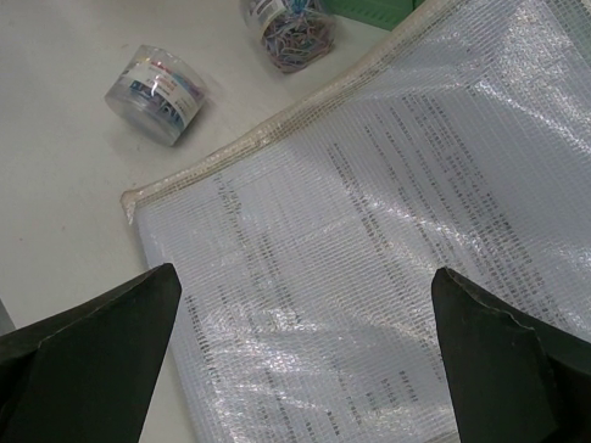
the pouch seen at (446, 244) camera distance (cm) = 28.4
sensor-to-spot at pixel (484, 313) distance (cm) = 10.3
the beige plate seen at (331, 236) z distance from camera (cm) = not in the image
